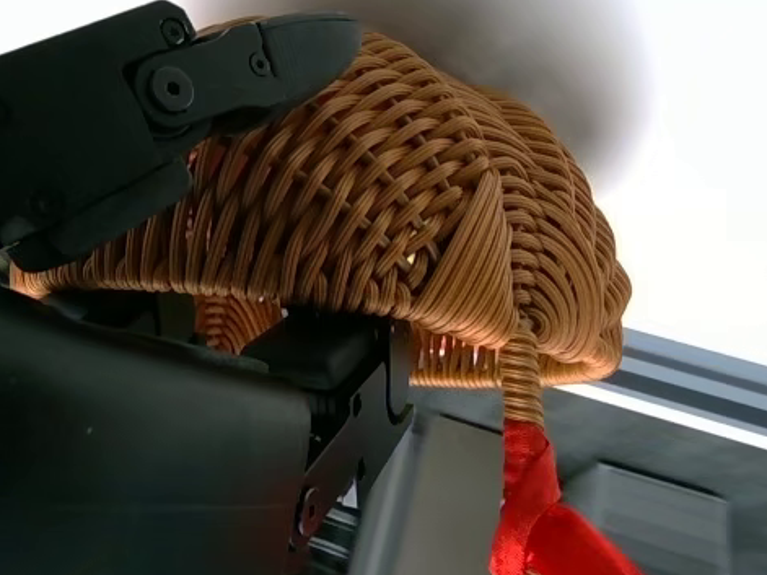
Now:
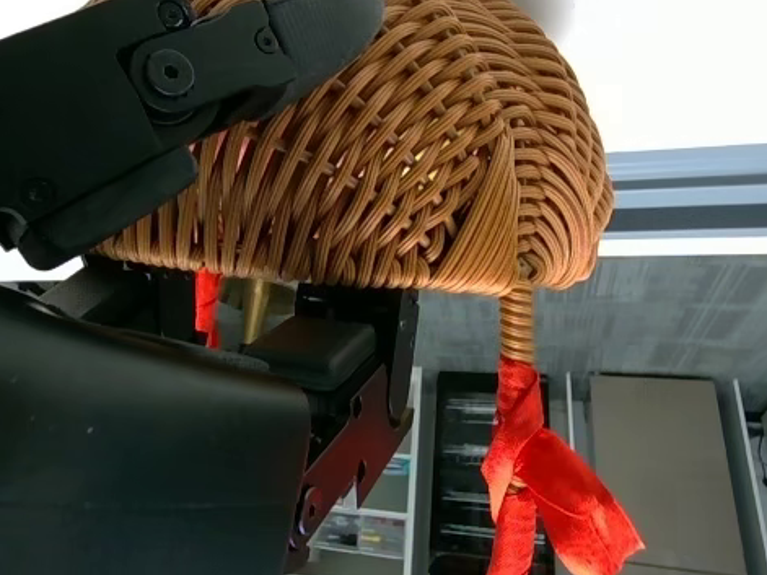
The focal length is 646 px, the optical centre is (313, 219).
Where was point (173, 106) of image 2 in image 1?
on the gripper
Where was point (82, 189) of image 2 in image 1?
on the gripper
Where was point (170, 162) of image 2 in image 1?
on the gripper
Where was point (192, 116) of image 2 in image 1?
on the gripper
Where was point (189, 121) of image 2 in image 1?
on the gripper
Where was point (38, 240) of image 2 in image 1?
on the gripper
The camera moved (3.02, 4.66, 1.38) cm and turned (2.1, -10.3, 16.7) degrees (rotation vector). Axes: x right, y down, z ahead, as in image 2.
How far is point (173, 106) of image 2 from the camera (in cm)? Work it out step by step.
In image 1: it moves with the camera, so can't triangulate
Depth ≈ 8.1 cm
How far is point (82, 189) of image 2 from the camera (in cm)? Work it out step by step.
In image 1: it moves with the camera, so can't triangulate
Depth ≈ 7.6 cm
